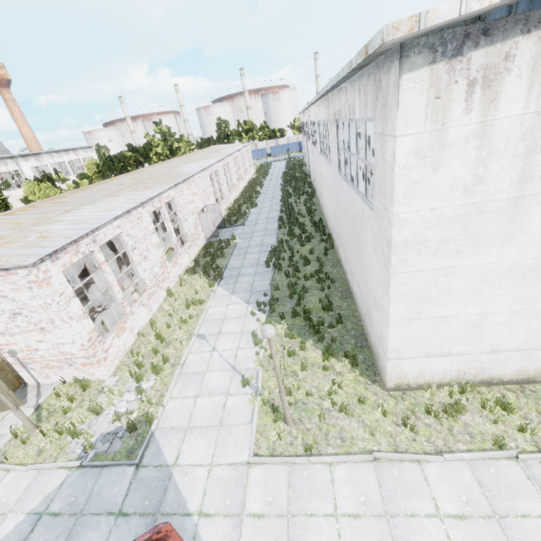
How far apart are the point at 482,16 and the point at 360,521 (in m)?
8.91

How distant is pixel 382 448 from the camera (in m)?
6.54

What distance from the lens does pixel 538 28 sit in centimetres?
390

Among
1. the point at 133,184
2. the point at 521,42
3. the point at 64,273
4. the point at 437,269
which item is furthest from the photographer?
the point at 64,273

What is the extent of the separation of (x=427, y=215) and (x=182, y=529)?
8343 mm

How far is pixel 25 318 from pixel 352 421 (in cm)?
1072

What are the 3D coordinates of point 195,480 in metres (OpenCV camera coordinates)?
(-1.83, 5.15, 6.63)

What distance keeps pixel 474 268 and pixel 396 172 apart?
9.19 feet

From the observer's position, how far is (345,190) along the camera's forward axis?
10484 millimetres

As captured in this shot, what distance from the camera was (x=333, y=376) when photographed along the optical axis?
8555 mm

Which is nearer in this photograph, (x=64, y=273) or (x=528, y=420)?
(x=528, y=420)

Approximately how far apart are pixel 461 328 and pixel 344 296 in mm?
5764

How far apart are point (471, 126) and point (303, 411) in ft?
24.9

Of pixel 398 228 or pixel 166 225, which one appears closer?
pixel 398 228

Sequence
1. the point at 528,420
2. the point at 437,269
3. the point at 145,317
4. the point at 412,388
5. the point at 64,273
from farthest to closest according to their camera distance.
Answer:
the point at 64,273
the point at 145,317
the point at 412,388
the point at 528,420
the point at 437,269

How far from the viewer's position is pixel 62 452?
7.89 meters

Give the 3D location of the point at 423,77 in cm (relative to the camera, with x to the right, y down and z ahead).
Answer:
(240, -304, 426)

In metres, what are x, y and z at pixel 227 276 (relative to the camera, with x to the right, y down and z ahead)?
(-2.49, 0.37, 15.77)

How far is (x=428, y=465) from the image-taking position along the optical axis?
6.08 meters

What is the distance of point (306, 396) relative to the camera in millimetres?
8086

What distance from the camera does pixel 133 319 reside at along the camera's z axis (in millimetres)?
12094

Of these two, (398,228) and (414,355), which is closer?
(398,228)

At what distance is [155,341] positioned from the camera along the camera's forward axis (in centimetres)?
1169
